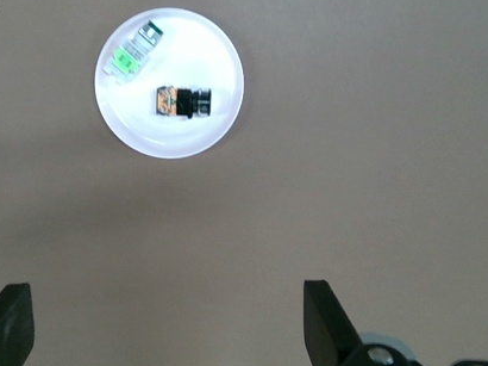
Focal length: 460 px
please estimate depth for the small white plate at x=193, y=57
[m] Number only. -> 0.581
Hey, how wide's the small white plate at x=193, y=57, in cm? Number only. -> 18.4
